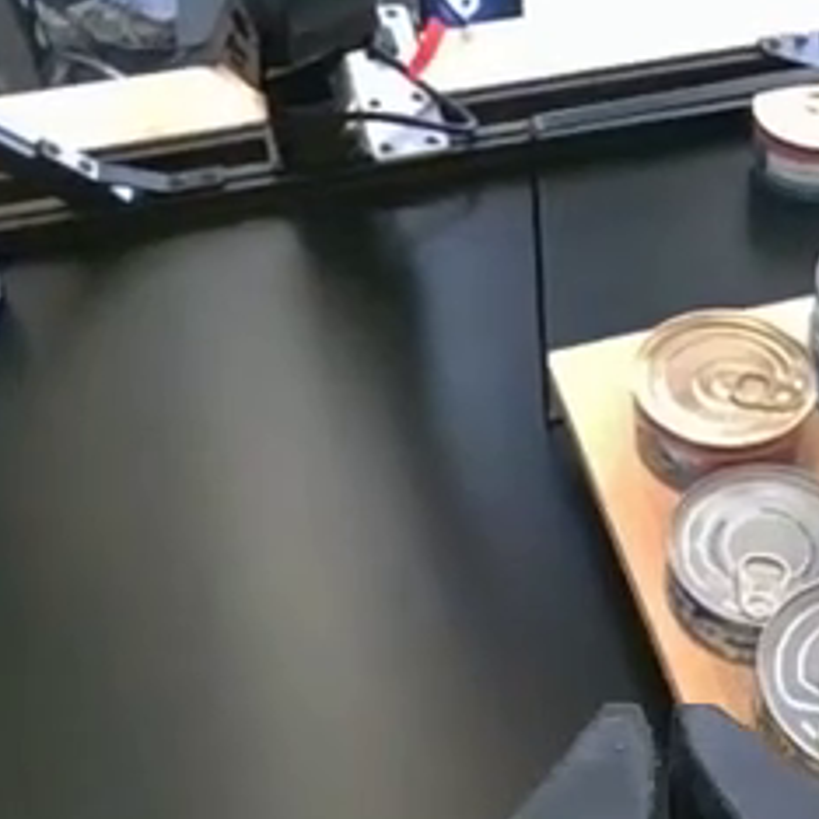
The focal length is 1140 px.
Suppose the photo fades out column by column, beginning on the left. Is the gold-lidded tin at 729,383 gone before the middle of the picture?
no
Tapping the gold-lidded tin at 729,383 on its left edge sends it which way, toward the centre or away from the centre of the image?
away from the centre
